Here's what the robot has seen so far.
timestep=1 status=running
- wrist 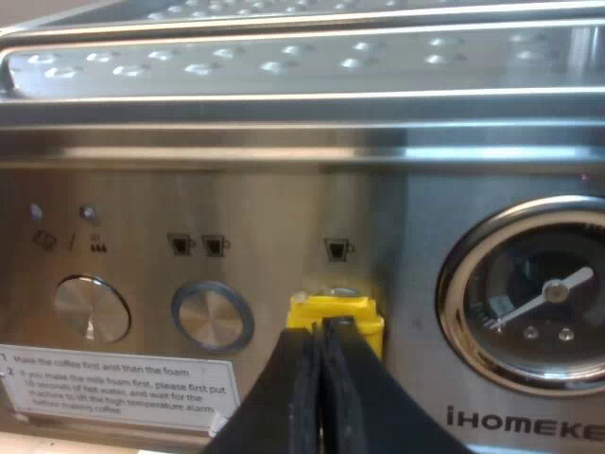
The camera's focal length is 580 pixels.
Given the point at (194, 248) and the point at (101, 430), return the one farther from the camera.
point at (101, 430)
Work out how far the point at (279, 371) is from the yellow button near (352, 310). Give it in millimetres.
29
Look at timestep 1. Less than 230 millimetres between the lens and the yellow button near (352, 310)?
Yes.
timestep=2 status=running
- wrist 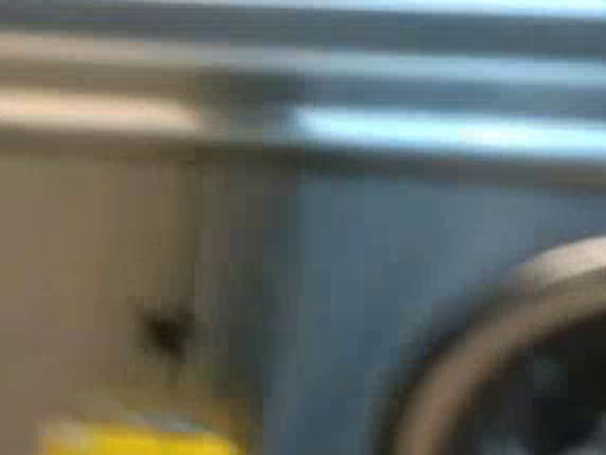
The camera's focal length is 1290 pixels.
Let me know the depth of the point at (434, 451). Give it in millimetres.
120
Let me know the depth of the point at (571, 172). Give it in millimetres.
106
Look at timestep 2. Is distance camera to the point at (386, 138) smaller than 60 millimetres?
No.
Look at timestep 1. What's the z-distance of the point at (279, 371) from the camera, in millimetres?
95
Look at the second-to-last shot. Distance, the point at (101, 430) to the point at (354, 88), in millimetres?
119
